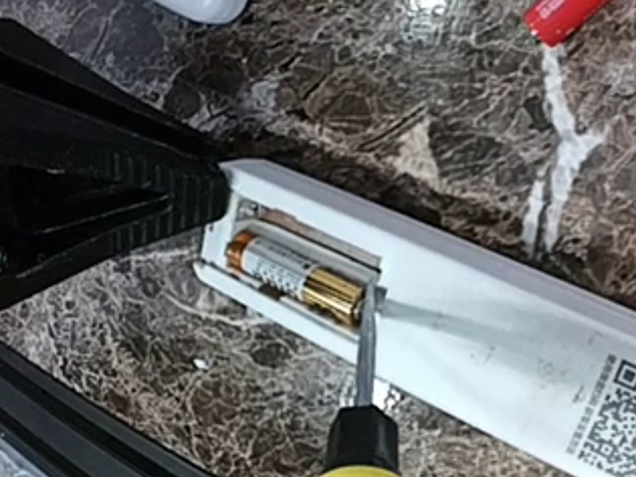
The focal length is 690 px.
In the comparison between the spot at (99,205) and the spot at (487,45), the closer to the camera is the spot at (487,45).
From the lens, the spot at (53,431) is about 295 mm away.
In camera coordinates, the spot at (303,471) has a depth of 211 mm.
Going straight from the spot at (158,401) to the spot at (53,431) covers 84 mm.
As for the spot at (93,13) and the spot at (322,445), the farther away is the spot at (93,13).
The camera sees the spot at (158,401) at a depth of 246 mm.
